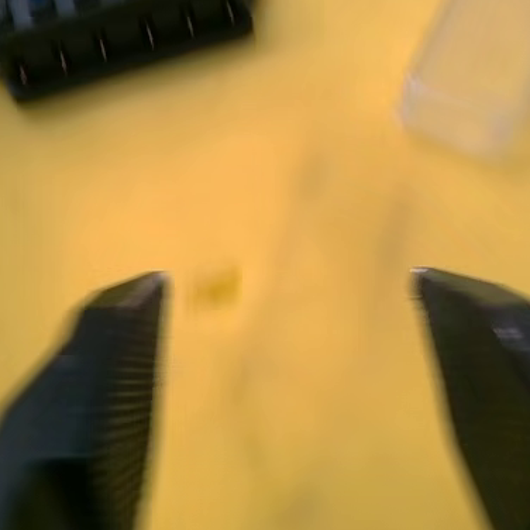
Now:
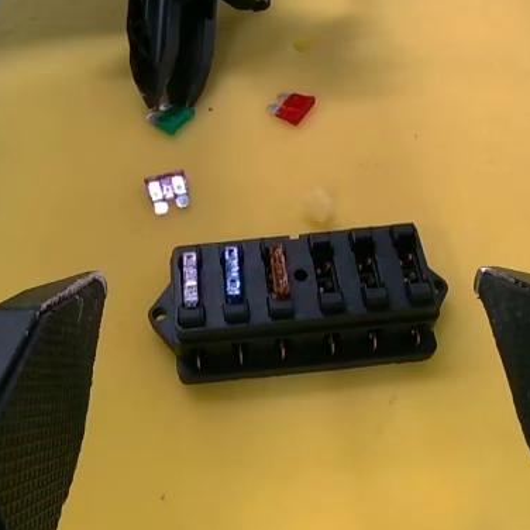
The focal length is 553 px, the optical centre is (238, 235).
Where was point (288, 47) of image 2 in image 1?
out of view
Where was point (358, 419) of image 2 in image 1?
[192, 105]
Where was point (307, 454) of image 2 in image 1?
[147, 142]
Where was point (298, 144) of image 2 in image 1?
out of view
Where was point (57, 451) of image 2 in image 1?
on the gripper
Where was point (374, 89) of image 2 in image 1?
out of view
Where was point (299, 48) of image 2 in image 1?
out of view
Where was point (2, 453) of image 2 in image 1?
on the gripper
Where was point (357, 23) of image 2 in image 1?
out of view
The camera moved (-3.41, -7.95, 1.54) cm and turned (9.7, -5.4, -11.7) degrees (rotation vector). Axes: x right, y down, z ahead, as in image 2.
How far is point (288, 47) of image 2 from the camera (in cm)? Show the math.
Match in image 1: out of view, so can't triangulate
Depth ≈ 30.2 cm
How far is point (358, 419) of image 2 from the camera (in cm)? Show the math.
Match in image 1: (192, 105)
Lens distortion: small
Corrected for the turn = (192, 105) rotated by (-9.7, 5.4, 11.7) degrees = (262, 199)
Parallax in y = 199 - 419 = -220 px
Pixels from centre = 199 - 235 = -36 px
Depth = (focal length × move down - pixels from centre × move ahead) / parallax = (553 × (-7.95) - (-36) × 1.54) / (-220) = (-4396.35 - (-55.44)) / (-220) = -4340.91 / (-220) = 19.7 cm
